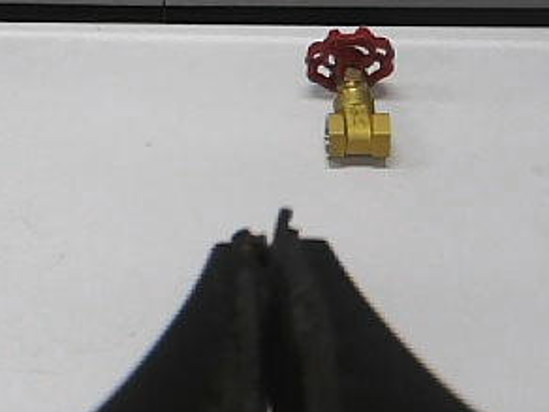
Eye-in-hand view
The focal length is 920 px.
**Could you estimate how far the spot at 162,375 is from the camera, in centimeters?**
8.5 centimeters.

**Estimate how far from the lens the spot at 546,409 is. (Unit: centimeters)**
40.4 centimeters.

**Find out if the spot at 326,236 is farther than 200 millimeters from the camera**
Yes.

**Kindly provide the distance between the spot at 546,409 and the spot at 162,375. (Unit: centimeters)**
34.9 centimeters.

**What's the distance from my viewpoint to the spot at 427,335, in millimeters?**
429 millimeters.

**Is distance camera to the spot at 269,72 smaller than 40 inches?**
Yes.

